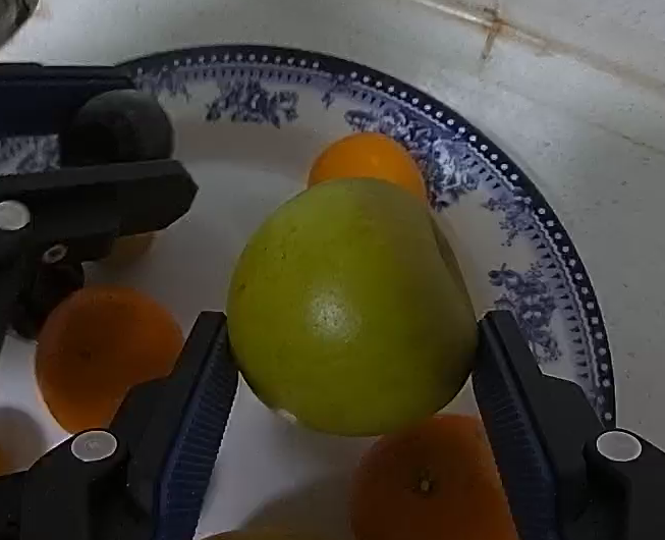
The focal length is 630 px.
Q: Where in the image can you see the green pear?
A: 349,308
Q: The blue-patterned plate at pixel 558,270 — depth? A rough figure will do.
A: The depth is 16cm.
